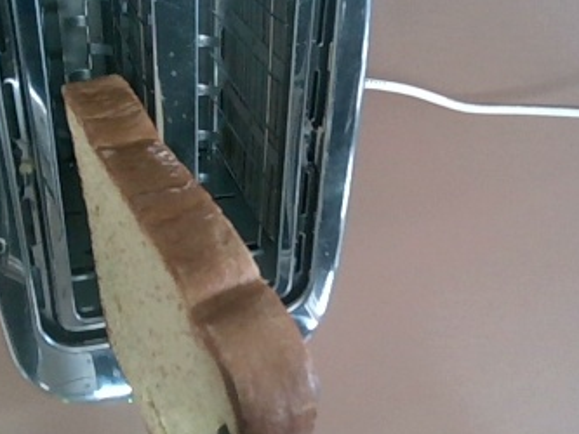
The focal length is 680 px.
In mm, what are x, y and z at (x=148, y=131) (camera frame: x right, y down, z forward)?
(-40, -24, 194)

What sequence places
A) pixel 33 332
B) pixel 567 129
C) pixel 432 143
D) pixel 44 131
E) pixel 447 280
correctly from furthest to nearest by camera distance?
pixel 447 280 > pixel 567 129 > pixel 432 143 > pixel 33 332 > pixel 44 131

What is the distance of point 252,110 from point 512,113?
297mm

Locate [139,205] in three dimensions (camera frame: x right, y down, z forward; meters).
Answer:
(-0.037, -0.003, 0.168)

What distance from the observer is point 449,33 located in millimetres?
485

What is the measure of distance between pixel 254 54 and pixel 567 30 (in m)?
0.32

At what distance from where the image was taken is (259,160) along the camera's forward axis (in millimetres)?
323

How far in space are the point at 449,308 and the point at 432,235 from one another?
9.5 cm

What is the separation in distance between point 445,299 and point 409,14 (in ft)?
0.92

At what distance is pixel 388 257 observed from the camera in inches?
22.75

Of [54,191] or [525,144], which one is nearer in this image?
[54,191]

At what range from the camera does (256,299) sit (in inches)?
5.82

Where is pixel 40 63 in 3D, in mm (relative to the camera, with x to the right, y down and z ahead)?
(-84, -52, 231)

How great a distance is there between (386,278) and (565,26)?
9.89 inches

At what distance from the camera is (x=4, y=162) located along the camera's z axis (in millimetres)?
245

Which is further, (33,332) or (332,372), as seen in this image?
(332,372)

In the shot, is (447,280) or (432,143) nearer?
(432,143)

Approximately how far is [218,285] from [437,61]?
388 millimetres

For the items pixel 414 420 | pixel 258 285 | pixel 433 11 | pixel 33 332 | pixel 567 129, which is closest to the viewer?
pixel 258 285

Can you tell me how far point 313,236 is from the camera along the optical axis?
1.016 ft

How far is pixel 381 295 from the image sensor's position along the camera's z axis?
1.966ft

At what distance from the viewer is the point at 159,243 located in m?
0.16

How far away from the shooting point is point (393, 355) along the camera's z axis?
2.117 feet
